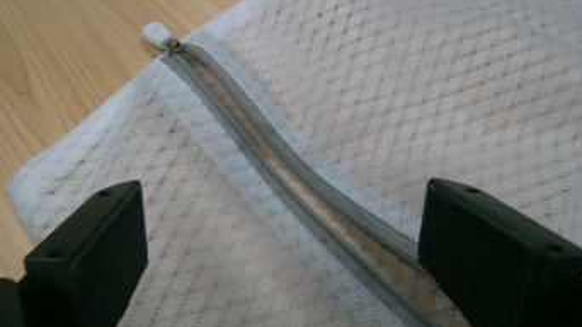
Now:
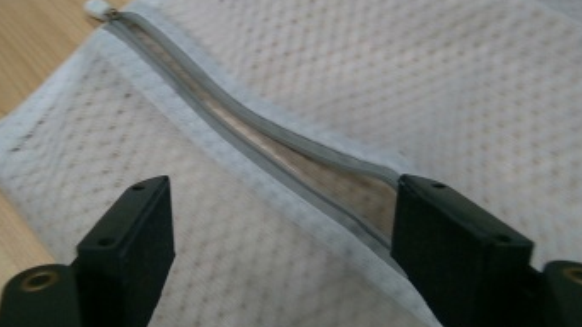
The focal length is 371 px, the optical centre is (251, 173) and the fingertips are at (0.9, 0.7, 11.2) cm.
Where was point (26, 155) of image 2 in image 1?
[62, 202]
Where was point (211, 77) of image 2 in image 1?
[279, 133]
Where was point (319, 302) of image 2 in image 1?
out of view
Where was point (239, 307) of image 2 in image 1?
out of view
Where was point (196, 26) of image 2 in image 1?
[265, 68]
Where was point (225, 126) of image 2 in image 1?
[290, 193]
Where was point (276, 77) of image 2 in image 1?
[355, 141]
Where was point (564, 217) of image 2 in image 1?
out of view
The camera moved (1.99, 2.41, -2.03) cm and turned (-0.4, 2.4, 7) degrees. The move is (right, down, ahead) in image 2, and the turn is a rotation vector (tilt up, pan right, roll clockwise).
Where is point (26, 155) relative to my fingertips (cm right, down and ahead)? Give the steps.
Match in image 1: (62, 202)
Lens distortion: small
Corrected for the turn = (62, 202) rotated by (0.4, -2.4, -7) degrees = (47, 224)
Disparity in y = 224 - 155 = 69 px
Pixels from centre = 224 - 173 = 51 px
Depth = (focal length * move down - pixels from centre * move ahead) / disparity = (371 * 2.41 - 51 * (-2.03)) / 69 = (894.11 - (-103.53)) / 69 = 997.64 / 69 = 14.5 cm
Right of the camera = (x - centre x) * depth / focal length = (26 - 251) * 14.5 / 371 = -8.8 cm
Down from the camera = (y - centre y) * depth / focal length = (155 - 173) * 14.5 / 371 = -0.7 cm
From the fingertips = (right, down, depth) - fingertips = (-8.8, -0.7, 14.5) - (0.9, 0.7, 11.2) = (-9.7, -1.4, 3.3) cm
Would closing now pinch that exact spot? no
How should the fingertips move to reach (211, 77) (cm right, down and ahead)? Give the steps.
Match in image 1: (279, 133)
Lens distortion: small
Corrected for the turn = (279, 133) rotated by (0.4, -2.4, -7) degrees = (258, 128)
Disparity in y = 128 - 77 = 51 px
Pixels from centre = 128 - 173 = -45 px
Depth = (focal length * move down - pixels from centre * move ahead) / disparity = (371 * 2.41 - (-45) * (-2.03)) / 51 = (894.11 - 91.35) / 51 = 802.76 / 51 = 15.7 cm
Right of the camera = (x - centre x) * depth / focal length = (211 - 251) * 15.7 / 371 = -1.7 cm
Down from the camera = (y - centre y) * depth / focal length = (77 - 173) * 15.7 / 371 = -4.1 cm
From the fingertips = (right, down, depth) - fingertips = (-1.7, -4.1, 15.7) - (0.9, 0.7, 11.2) = (-2.6, -4.8, 4.5) cm
Would closing now pinch that exact spot? no
